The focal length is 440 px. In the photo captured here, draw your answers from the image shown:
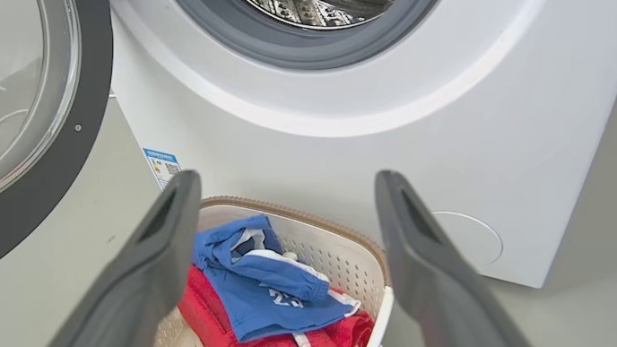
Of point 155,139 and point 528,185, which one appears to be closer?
point 528,185

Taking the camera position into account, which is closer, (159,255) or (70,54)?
(159,255)

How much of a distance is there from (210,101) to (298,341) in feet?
1.015

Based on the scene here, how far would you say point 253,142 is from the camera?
588 mm

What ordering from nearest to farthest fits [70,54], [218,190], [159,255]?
[159,255]
[70,54]
[218,190]

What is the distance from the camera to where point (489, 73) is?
1.320 feet

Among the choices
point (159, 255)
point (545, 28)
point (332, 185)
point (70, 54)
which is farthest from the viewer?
point (332, 185)

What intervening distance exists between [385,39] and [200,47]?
232 millimetres

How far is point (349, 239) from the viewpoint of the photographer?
0.531 m

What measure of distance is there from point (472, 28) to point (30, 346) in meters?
0.718

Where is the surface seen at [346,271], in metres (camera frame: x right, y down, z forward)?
(0.046, 0.122, 0.567)

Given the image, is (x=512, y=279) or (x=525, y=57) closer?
(x=525, y=57)

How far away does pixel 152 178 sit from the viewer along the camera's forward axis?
2.868 feet

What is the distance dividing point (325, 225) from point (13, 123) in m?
0.363

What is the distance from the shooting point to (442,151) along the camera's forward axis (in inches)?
19.02

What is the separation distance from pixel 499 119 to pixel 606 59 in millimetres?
100

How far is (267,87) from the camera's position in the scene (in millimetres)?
534

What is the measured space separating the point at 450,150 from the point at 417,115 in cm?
5.3

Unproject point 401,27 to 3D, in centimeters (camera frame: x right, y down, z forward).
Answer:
(8.6, -13.9, 42.1)

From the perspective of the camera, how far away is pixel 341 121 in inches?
20.49

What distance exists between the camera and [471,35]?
0.404 meters

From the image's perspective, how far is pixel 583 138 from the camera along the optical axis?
1.362ft

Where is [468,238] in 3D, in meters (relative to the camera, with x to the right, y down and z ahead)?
(0.194, 0.078, 0.561)
